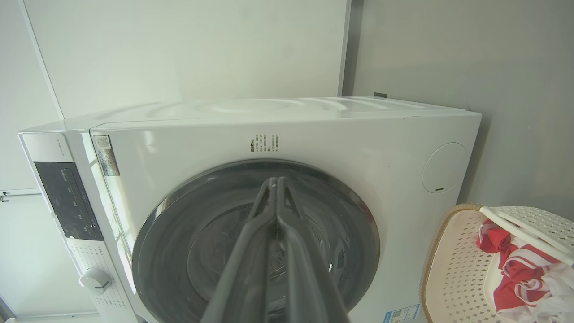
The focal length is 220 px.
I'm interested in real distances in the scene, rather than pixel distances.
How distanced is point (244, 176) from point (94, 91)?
935 millimetres

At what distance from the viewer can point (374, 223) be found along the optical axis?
45.1cm

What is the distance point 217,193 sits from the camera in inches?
15.48

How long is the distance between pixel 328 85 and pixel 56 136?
38.05 inches

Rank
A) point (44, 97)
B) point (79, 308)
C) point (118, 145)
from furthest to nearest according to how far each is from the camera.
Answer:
point (79, 308) > point (44, 97) > point (118, 145)

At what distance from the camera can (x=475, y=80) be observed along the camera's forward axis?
0.47 meters

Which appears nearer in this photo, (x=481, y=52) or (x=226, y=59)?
(x=481, y=52)

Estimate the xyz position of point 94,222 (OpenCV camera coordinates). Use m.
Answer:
(-0.362, 0.083, 0.403)

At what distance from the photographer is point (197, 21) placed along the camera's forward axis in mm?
826

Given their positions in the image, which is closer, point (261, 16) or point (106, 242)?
point (106, 242)

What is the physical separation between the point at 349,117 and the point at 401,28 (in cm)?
54.9

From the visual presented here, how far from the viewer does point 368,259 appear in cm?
48.1

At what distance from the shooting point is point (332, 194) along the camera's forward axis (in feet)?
1.35

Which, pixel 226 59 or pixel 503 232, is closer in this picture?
pixel 503 232

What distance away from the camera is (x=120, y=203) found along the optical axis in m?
0.38

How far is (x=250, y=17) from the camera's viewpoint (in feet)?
2.77

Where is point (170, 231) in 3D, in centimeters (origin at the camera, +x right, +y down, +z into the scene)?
(-21.5, 9.8, 40.4)

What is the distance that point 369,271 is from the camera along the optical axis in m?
0.50

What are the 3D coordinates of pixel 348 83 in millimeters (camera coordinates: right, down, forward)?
(299, -468, 1078)

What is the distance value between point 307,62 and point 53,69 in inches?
40.24

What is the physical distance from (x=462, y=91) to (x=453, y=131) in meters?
0.15

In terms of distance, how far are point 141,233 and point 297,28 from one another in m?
0.92

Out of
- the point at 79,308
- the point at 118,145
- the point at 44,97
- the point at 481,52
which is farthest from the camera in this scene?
the point at 79,308
